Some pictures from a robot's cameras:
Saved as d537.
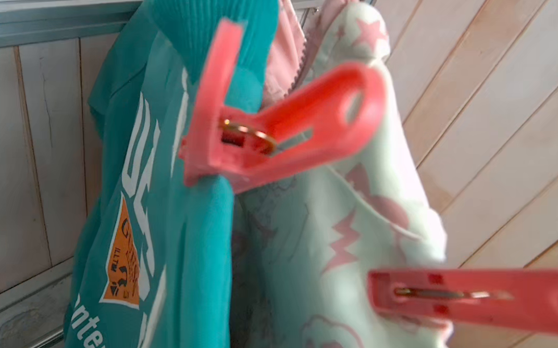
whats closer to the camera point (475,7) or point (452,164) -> That's point (475,7).
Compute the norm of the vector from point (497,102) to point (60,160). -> It comes to 59.4 centimeters.
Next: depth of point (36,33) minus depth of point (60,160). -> Roughly -13.4 centimeters.
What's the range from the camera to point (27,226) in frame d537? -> It's 41.5 centimeters away.
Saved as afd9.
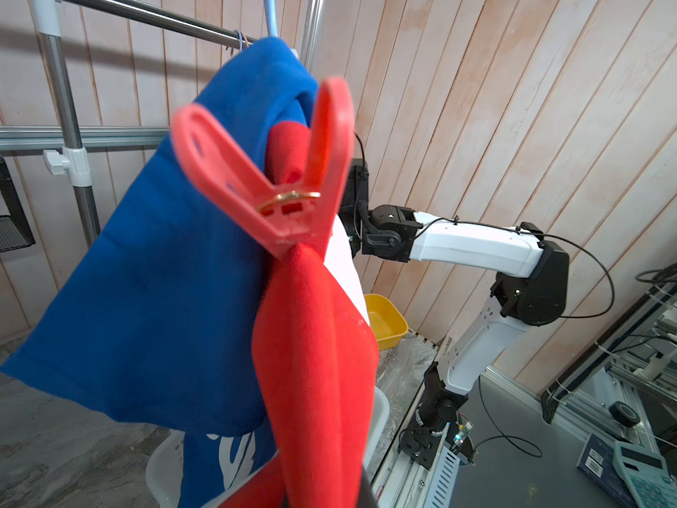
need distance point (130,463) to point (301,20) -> Straight line: 104.3 centimeters.
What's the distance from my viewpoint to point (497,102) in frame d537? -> Point (497,102) in frame d537 sits about 55.8 centimeters away.
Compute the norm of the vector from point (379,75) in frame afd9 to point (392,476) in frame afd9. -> That's roughly 90.6 centimeters.
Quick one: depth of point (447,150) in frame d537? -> Roughly 61.5 centimeters from the viewpoint.
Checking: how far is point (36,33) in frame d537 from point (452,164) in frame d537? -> Straight line: 59.5 centimeters.
